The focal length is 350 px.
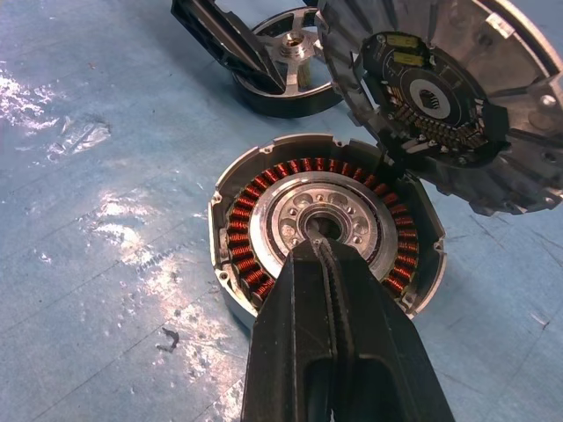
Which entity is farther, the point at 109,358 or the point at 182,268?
the point at 182,268

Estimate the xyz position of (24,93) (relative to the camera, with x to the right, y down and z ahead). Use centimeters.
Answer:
(-15.8, -7.4, 21.2)

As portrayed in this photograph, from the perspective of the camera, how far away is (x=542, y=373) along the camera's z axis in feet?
0.478

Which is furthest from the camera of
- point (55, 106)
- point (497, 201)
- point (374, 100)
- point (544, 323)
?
point (55, 106)

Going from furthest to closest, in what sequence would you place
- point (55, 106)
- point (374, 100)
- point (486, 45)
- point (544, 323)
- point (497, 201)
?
1. point (55, 106)
2. point (544, 323)
3. point (374, 100)
4. point (497, 201)
5. point (486, 45)

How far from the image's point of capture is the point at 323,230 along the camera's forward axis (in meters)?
0.151

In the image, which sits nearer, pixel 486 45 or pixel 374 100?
pixel 486 45

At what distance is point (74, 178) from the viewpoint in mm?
180

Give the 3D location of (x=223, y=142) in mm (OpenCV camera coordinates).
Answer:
(-32, -40, 201)

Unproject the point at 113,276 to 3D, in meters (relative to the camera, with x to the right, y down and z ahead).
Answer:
(-0.074, 0.029, 0.154)

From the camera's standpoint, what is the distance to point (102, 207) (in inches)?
6.79

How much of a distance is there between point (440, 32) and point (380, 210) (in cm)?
8.0

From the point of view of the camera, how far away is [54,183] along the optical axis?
7.01 inches

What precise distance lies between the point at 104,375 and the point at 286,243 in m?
0.087

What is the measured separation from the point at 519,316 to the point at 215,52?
0.214 meters

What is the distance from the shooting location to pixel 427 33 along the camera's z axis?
87 mm

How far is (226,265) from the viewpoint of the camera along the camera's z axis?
5.40 inches

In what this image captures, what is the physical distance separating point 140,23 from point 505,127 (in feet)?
0.873

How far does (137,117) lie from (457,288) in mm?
198

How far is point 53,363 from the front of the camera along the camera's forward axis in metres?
0.134

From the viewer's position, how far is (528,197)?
9.8 cm

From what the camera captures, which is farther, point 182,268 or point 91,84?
point 91,84

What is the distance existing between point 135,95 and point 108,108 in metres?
0.018
